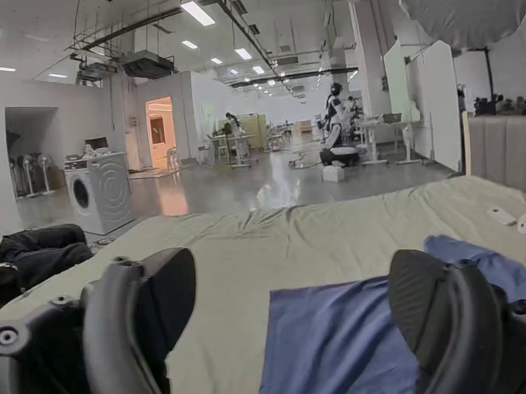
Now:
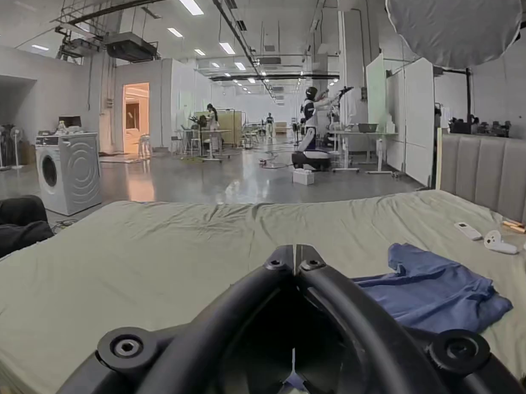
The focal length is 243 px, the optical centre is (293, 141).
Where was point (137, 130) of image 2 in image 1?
[163, 145]
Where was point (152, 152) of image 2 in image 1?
[181, 164]
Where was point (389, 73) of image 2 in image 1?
[407, 59]
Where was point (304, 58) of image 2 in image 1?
[320, 54]
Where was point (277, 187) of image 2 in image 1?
[308, 187]
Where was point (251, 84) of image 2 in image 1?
[271, 86]
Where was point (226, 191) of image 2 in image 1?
[258, 196]
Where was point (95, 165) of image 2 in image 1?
[126, 183]
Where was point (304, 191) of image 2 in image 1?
[335, 188]
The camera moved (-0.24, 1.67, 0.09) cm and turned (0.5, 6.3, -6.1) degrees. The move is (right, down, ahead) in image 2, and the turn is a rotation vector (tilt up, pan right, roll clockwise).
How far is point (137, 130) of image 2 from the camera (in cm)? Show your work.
In image 1: (163, 145)
Lens distortion: too large to triangulate
Depth ~ 671.7 cm
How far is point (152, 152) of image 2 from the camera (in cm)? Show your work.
In image 1: (181, 164)
Lens distortion: too large to triangulate
Depth ~ 645.7 cm
